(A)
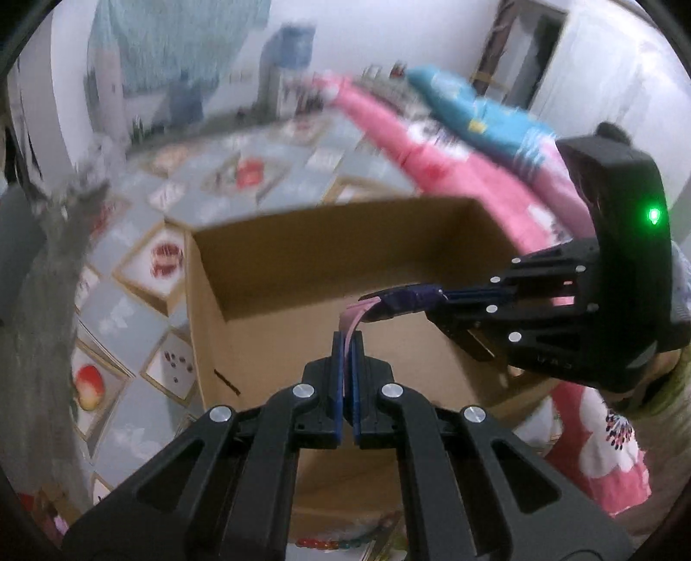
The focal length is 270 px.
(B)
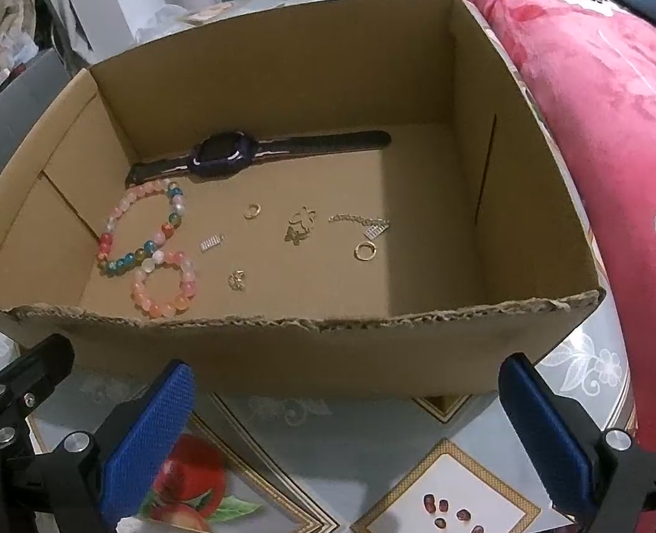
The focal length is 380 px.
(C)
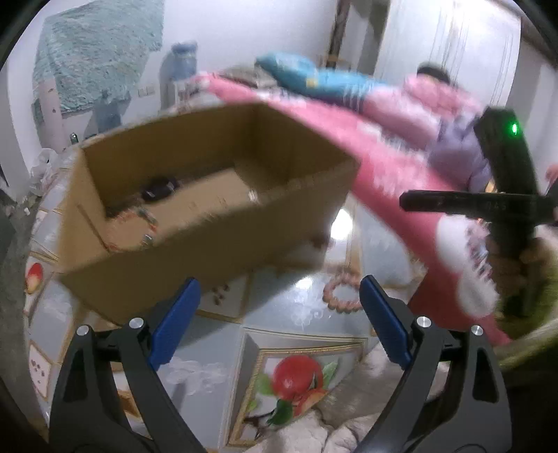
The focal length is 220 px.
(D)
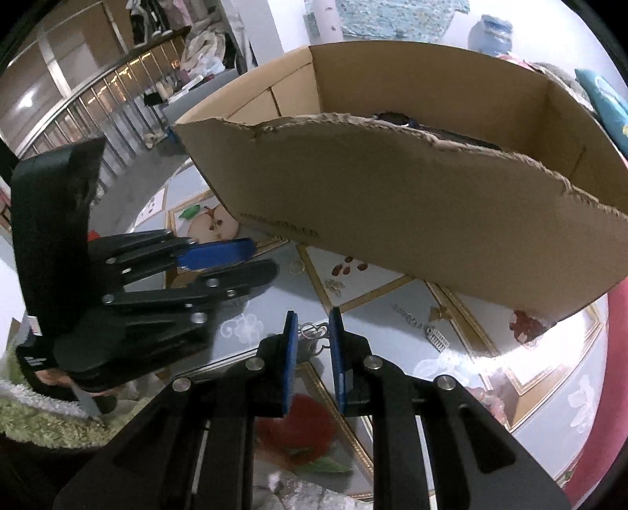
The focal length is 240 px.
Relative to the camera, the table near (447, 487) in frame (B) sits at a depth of 6.2 inches.
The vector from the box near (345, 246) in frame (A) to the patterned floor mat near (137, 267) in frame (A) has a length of 10.6 inches.
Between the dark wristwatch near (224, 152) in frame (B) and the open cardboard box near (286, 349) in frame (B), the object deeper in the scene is the dark wristwatch.
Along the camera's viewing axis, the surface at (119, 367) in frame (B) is 7.0 inches out.
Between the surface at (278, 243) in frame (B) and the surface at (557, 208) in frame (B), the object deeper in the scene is the surface at (278, 243) in frame (B).
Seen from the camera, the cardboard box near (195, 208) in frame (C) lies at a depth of 11.0 inches.
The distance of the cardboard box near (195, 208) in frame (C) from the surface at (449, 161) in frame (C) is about 22.8 inches.
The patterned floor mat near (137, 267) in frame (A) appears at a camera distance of 10.4 inches.
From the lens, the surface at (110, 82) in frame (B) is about 10.1 inches away.
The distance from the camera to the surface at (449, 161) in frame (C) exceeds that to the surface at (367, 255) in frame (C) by 5.1 inches.
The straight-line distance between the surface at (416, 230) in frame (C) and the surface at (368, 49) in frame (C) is 146.5 inches.
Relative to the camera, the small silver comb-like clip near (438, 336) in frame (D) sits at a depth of 5.2 inches.
